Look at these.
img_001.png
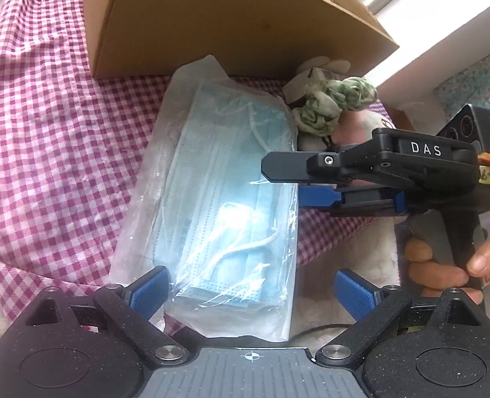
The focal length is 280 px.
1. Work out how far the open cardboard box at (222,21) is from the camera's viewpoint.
Around 8.7 inches
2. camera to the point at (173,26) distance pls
Around 8.0 inches
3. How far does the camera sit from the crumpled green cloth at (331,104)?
Around 10.0 inches
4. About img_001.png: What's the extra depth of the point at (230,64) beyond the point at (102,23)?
Around 4.5 inches
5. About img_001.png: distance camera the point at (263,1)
Around 8.3 inches
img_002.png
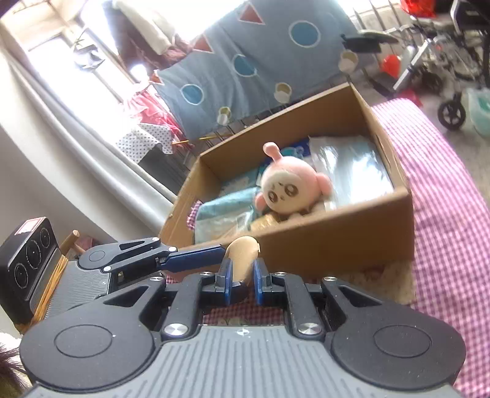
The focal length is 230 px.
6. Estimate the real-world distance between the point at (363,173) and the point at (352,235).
Around 6.3 inches
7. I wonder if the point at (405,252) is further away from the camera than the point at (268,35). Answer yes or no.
No
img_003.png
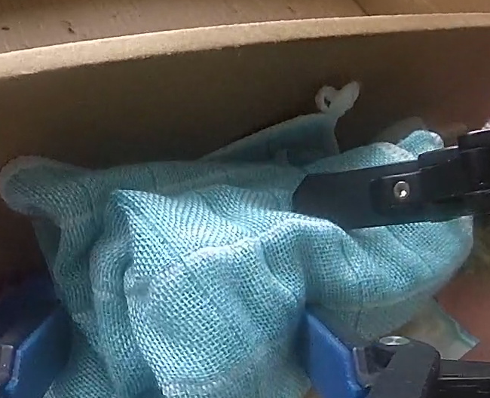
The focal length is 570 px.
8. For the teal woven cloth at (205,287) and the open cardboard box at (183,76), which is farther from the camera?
The open cardboard box
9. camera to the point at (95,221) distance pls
Around 5.5 inches
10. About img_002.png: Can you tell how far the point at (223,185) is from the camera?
Around 21.5 inches
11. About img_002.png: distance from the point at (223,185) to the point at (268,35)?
Around 52.9 inches
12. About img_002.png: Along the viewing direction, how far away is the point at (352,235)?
Around 7.7 inches
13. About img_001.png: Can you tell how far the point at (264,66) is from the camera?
Around 12.1 inches
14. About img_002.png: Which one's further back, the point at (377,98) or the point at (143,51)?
The point at (377,98)
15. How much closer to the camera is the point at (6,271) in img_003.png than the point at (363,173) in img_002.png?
4.4 inches
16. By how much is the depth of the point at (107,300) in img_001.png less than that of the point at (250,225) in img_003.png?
2.4 inches
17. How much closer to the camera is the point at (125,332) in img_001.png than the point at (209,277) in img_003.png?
2.4 inches
